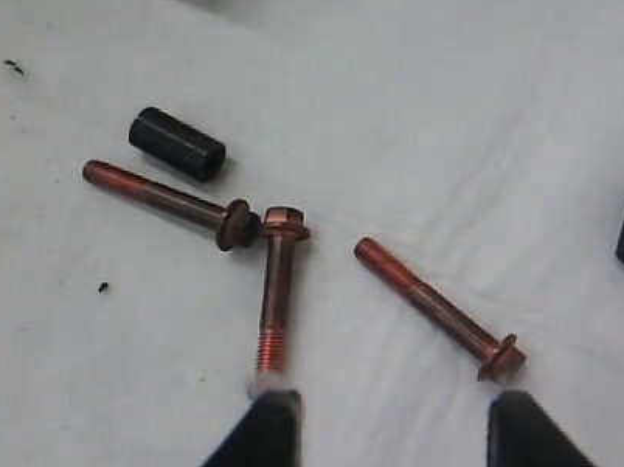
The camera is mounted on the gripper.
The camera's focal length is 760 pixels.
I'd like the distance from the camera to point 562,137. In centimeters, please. 29.1 centimeters
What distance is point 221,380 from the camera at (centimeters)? 27.9 centimeters
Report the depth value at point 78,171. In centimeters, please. 31.1 centimeters
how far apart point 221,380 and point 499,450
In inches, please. 7.8 inches
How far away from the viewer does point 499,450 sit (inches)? 3.5 inches
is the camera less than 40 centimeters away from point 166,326 Yep
